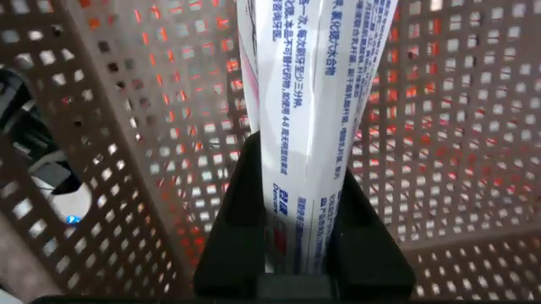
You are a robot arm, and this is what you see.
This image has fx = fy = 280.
Distance from pixel (20, 241) to pixel (511, 198) in cm? Roughly is fine. Write numbers in words. Answer: Thirty centimetres.
Distance from pixel (153, 134) to pixel (106, 241) in cm? Roughly is fine. Write numbers in words. Answer: Seven centimetres.
Distance from pixel (472, 257) to pixel (101, 259) in cm? Roughly is fine. Write numbers in words. Answer: Twenty-six centimetres.
